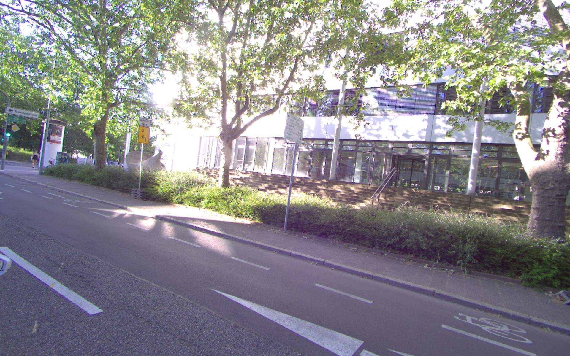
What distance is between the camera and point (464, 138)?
1814 cm

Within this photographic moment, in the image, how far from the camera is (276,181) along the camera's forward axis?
1919 cm

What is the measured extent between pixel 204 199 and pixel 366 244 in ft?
21.5

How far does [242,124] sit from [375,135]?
40.3 ft

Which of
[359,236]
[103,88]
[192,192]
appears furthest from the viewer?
[103,88]

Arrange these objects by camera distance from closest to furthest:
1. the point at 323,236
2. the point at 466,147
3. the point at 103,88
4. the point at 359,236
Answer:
the point at 359,236
the point at 323,236
the point at 103,88
the point at 466,147

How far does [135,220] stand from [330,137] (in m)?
16.9

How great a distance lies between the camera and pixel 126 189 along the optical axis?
14.2 m

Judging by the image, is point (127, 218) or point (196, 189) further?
point (196, 189)

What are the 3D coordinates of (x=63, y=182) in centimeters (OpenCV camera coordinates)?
(-1273, -19, 1672)

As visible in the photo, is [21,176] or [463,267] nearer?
[463,267]

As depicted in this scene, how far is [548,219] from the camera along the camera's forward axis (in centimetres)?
662

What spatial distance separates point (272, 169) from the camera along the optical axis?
25892 mm

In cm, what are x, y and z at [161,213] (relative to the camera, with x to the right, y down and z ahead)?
(-435, 92, 1025)

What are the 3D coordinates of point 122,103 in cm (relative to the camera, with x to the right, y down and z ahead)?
(-1001, -484, 1786)

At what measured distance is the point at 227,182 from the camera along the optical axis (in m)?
11.9

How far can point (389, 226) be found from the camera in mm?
8045

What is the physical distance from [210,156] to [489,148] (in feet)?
73.8

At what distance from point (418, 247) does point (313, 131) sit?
1727cm

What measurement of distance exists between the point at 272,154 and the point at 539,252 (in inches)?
864

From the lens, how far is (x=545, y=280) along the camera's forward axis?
6.09 m

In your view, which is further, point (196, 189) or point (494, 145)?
point (494, 145)

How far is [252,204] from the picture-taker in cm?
1040
